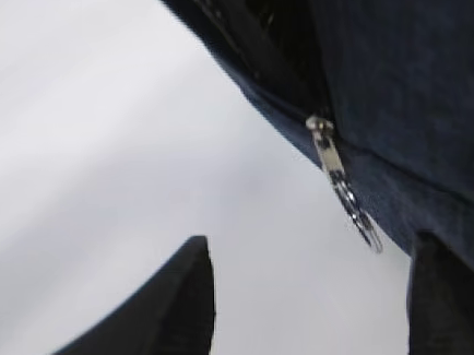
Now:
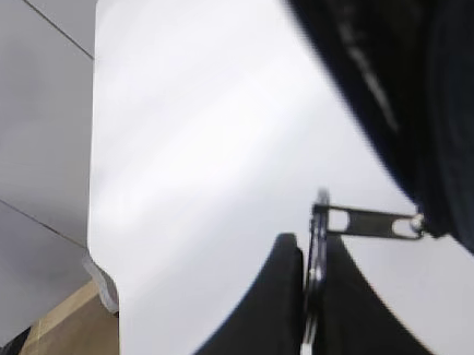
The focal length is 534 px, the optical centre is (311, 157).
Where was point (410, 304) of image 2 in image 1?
[257, 247]
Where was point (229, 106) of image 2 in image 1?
[91, 82]
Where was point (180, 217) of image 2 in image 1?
[40, 188]
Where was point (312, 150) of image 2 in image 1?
[175, 123]
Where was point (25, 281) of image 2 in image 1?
out of view
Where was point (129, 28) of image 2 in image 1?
out of view
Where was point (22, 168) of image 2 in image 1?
out of view
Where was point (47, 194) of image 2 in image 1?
out of view
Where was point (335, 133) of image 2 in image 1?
[197, 108]
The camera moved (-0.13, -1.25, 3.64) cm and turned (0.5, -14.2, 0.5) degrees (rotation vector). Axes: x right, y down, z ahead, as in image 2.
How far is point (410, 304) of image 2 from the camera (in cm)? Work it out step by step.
Same point in image 1: (257, 247)
Lens distortion: small
Without the rotation = (257, 247) rotated by (-0.5, 14.2, -0.5) degrees = (391, 252)
Shift in y = 252 − 304 = -52 px
Pixels from centre = 252 − 157 = 95 px
Depth = (focal length × move down − pixels from centre × move ahead) / shift = (534 × (-1.25) − 95 × 3.64) / (-52) = (-667.5 − 345.8) / (-52) = -1013.3 / (-52) = 19.5 cm
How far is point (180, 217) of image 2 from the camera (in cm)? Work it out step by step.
Same point in image 1: (40, 188)
Lens distortion: small
Without the rotation = (40, 188) rotated by (-0.5, 14.2, -0.5) degrees = (191, 191)
Shift in y = 191 − 217 = -26 px
Pixels from centre = 191 − 157 = 34 px
Depth = (focal length × move down − pixels from centre × move ahead) / shift = (534 × (-1.25) − 34 × 3.64) / (-26) = (-667.5 − 123.76) / (-26) = -791.26 / (-26) = 30.4 cm
